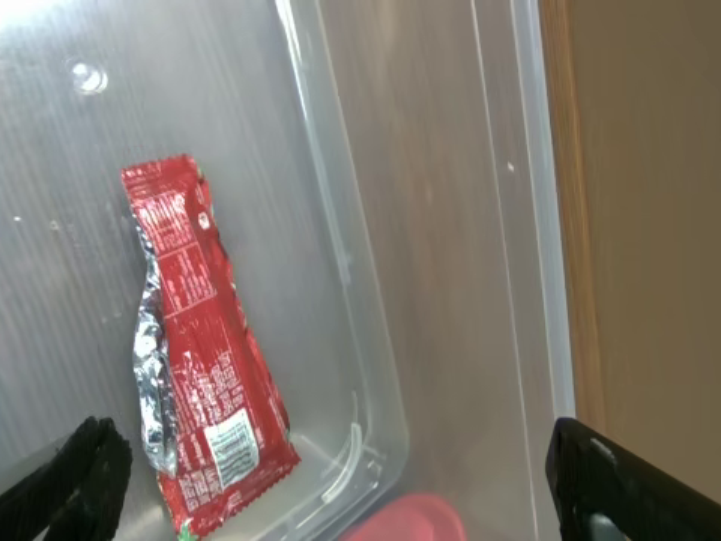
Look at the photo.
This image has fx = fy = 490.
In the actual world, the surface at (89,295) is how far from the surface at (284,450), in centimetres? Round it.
Taking depth into account, the surface at (89,295) and the surface at (284,450) are 9 centimetres apart.

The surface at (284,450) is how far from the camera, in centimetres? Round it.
From the viewpoint of this photo, the surface at (284,450) is 19 centimetres away.

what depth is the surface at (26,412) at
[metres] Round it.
The surface at (26,412) sits 0.15 metres from the camera.

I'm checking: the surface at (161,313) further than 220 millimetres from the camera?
no

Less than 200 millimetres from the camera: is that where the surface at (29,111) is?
yes

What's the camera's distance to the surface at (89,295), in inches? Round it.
The surface at (89,295) has a depth from the camera of 6 inches.

